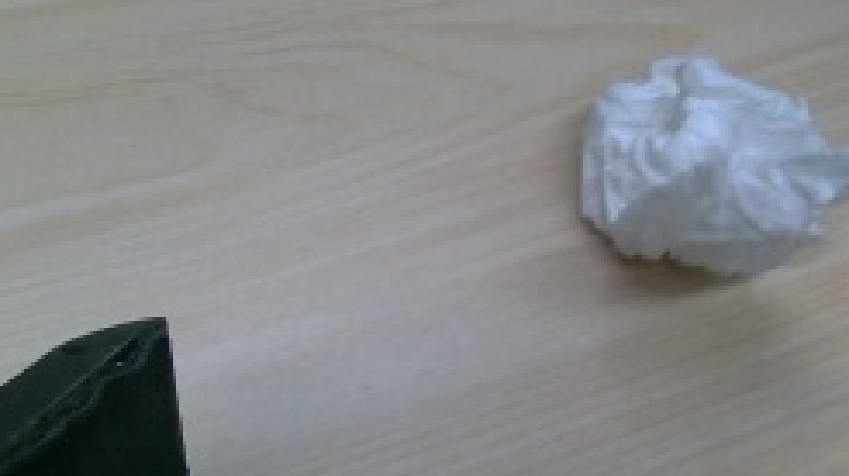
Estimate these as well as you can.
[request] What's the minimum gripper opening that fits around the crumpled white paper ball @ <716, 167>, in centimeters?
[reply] 5.0 cm
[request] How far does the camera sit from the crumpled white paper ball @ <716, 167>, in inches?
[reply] 5.4 in
